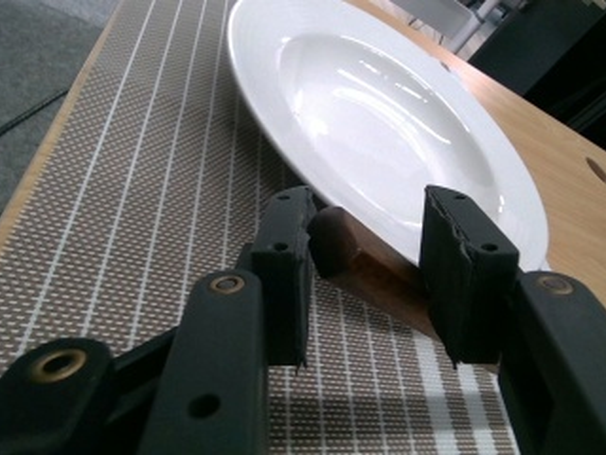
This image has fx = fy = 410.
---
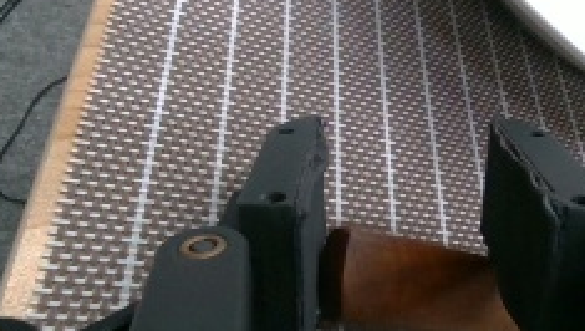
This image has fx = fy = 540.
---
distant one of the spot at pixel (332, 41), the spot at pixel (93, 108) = the spot at pixel (332, 41)
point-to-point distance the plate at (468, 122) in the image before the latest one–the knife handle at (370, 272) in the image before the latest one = 0.233 m
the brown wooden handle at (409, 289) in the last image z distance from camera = 0.087 m
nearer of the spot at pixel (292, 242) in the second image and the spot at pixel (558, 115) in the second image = the spot at pixel (292, 242) in the second image
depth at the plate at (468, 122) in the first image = 0.282 m
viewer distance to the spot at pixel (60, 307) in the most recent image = 0.090 m
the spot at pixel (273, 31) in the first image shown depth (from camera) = 0.211 m
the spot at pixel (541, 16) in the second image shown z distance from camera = 0.107 m
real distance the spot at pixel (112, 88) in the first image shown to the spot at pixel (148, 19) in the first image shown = 0.061 m
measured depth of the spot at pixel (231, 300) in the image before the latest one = 0.069 m
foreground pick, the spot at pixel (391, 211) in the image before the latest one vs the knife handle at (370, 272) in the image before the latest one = the knife handle at (370, 272) in the image before the latest one
